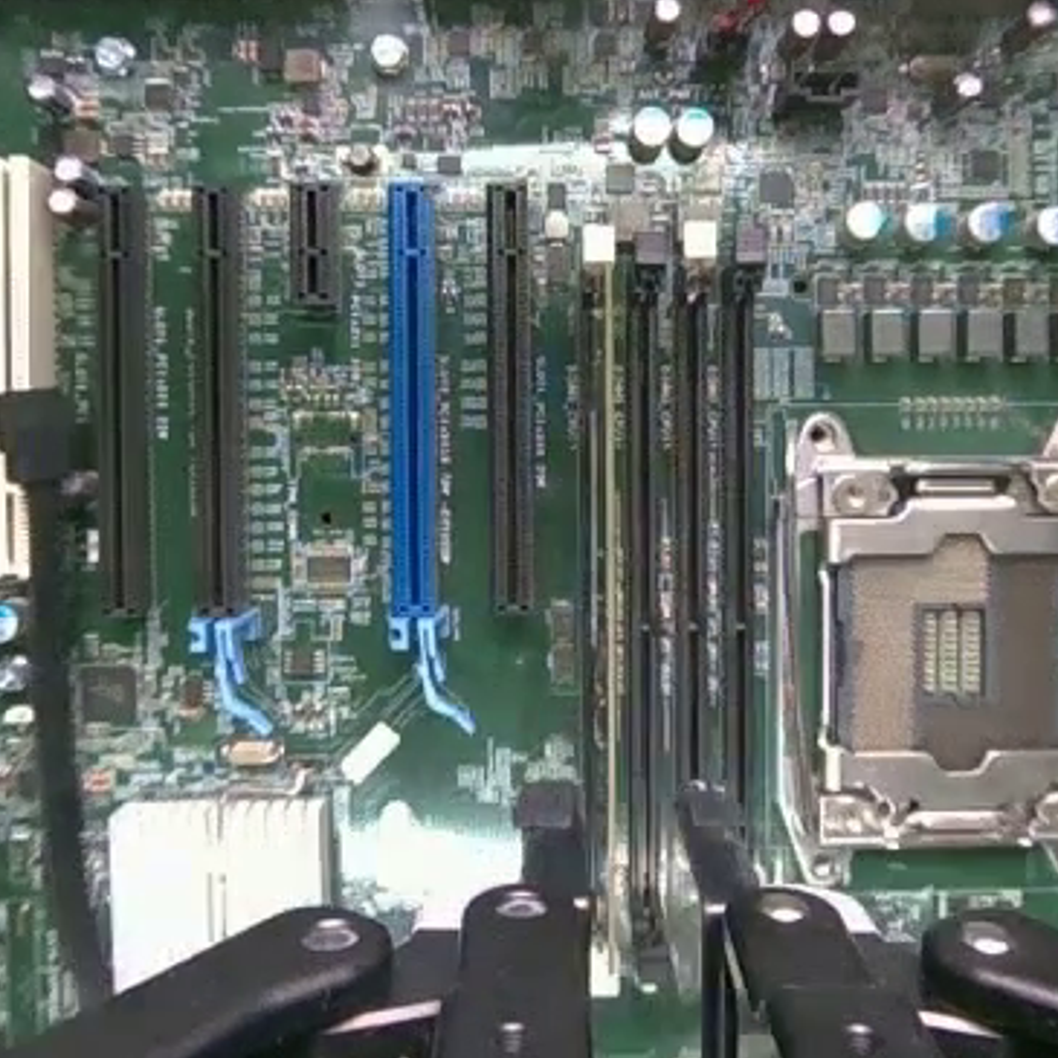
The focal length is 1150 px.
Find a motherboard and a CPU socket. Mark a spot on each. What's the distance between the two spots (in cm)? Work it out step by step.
Motherboard: at (610, 386), depth ≈ 24.4 cm
CPU socket: at (952, 589), depth ≈ 24.7 cm
Gap in the image plane ≈ 8.6 cm
Depth gap = 24.7 − 24.4 = 0.3 cm
Straight-line distance = √(gap in the image plane² + depth gap²) = √(8.6² + 0.3²) = 8.6 cm
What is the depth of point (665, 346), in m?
0.245
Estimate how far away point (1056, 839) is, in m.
0.247
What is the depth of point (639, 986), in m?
0.247
